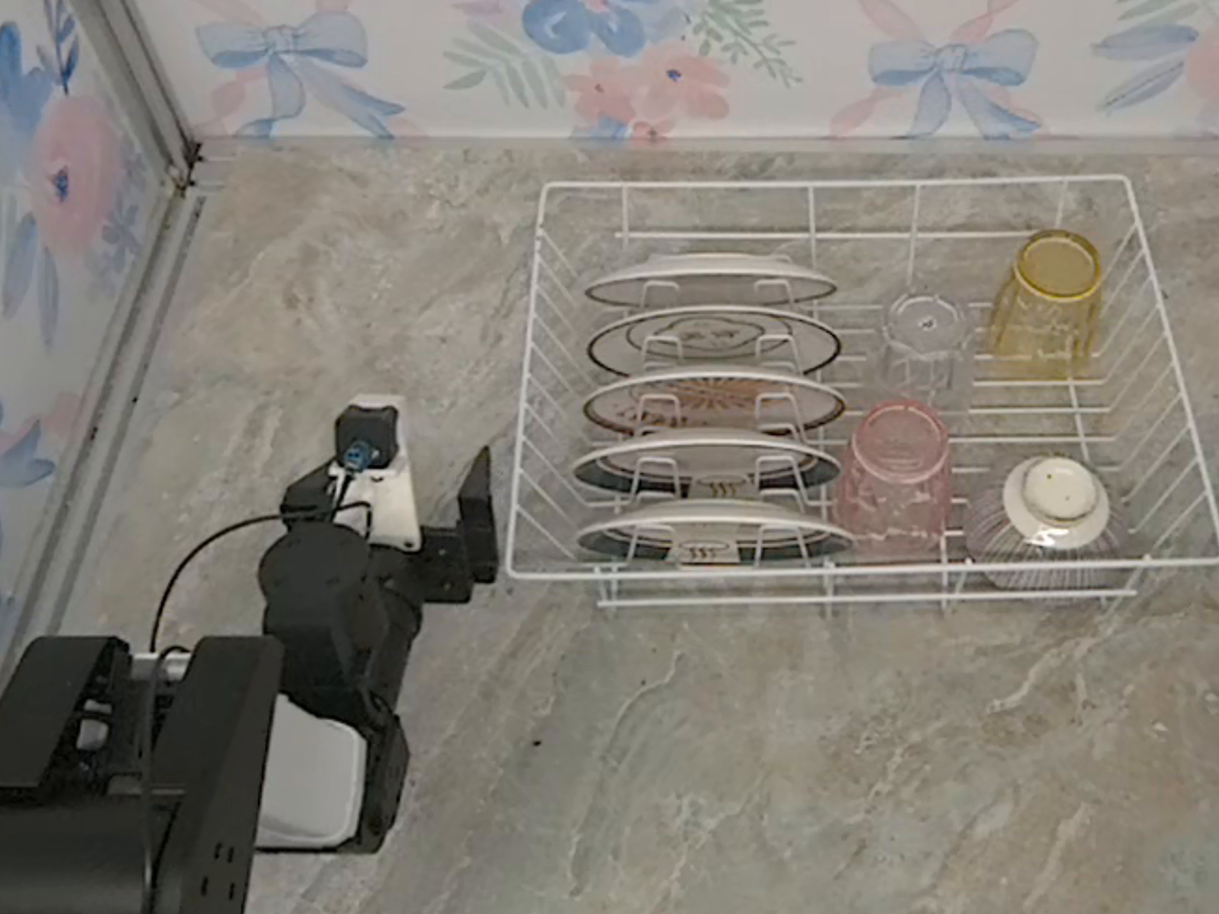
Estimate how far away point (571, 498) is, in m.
0.97
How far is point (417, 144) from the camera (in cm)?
124.6
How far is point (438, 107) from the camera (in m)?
1.23
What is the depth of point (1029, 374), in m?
1.06
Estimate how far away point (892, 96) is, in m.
1.23
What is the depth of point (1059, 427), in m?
1.05
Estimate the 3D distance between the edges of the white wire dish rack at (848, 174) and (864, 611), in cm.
39.4
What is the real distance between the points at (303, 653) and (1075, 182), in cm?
77.0
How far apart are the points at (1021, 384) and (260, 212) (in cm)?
65.6
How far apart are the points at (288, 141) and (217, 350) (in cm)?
23.8
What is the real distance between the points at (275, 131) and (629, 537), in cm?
57.2
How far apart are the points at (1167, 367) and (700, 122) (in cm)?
49.3
